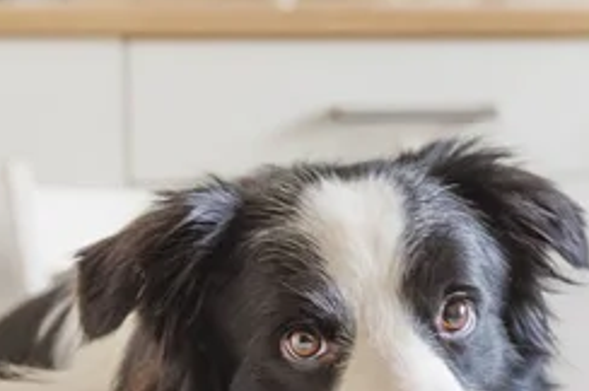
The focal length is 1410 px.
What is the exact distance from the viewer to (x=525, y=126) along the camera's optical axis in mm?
2325

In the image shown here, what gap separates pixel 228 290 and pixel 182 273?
0.14 feet

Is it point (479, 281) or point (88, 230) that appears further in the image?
point (88, 230)

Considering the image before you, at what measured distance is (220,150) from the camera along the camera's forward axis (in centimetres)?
232

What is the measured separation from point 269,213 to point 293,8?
45.1 inches

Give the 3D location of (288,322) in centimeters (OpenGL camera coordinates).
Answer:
(0, -10, -110)

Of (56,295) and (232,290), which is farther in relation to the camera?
(56,295)

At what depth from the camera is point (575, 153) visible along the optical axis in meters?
2.34

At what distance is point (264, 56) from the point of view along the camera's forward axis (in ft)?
7.51

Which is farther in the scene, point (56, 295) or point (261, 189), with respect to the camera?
point (56, 295)

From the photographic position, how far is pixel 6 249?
92.0 inches

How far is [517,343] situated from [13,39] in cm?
127

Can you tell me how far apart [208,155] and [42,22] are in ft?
1.09

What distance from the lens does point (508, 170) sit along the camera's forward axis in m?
1.24

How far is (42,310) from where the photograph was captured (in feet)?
5.00

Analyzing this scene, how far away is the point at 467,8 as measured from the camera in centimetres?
229

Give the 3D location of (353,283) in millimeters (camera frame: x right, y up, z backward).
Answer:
(46, -69, -1099)

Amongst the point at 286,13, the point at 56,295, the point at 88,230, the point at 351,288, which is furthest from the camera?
the point at 286,13

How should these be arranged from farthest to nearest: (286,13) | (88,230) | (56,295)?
1. (286,13)
2. (88,230)
3. (56,295)

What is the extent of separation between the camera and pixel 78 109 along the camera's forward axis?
2.29 metres

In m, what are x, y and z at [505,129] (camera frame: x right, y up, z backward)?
(0.35, 0.11, -2.33)

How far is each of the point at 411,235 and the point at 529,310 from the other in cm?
19

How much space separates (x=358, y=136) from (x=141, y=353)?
1.17 metres
